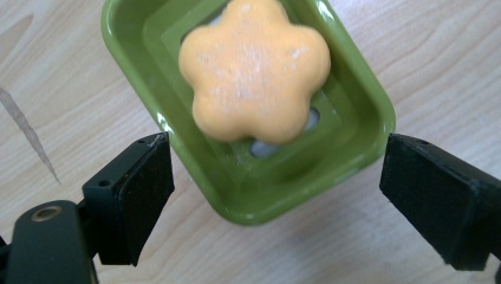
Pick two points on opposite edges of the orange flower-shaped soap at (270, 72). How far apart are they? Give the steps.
Physical size ≈ 6.0 cm
Edge pixels: (181, 72), (329, 72)
Apparent size = 329 - 181 = 148 px
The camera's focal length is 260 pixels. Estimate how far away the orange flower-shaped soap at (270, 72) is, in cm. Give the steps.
Depth = focal length * physical size / apparent size = 260 * 6.0 / 148 = 10.5 cm
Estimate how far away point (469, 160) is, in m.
0.135
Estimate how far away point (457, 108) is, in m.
0.132
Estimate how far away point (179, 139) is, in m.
0.119
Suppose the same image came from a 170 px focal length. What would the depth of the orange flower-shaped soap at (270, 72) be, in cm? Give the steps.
Depth = focal length * physical size / apparent size = 170 * 6.0 / 148 = 6.9 cm
